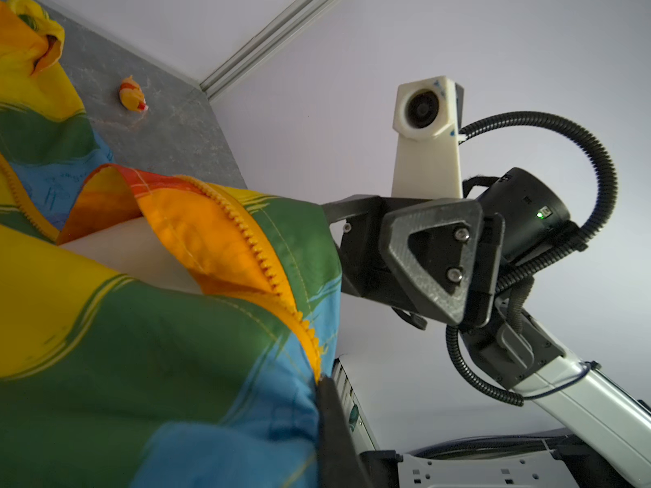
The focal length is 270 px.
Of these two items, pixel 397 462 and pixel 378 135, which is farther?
pixel 378 135

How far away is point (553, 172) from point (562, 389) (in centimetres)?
46.2

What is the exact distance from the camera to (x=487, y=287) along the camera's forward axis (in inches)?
5.59

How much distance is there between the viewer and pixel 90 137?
11.78 inches

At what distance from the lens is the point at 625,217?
1.822 ft

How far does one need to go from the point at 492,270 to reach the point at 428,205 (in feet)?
0.174

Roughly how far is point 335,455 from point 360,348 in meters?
0.677

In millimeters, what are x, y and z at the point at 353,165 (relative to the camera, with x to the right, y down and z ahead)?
(62, -168, 634)

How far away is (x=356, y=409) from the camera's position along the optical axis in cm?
67.5

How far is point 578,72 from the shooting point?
53.3cm

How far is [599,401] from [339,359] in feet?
1.723

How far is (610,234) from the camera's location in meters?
0.564

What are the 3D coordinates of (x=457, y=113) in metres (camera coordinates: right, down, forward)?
(0.071, -0.066, 0.154)

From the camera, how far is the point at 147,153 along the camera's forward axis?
391 millimetres

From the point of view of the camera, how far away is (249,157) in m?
0.674

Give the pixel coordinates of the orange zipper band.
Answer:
(263,257)

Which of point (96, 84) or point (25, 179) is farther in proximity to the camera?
point (96, 84)
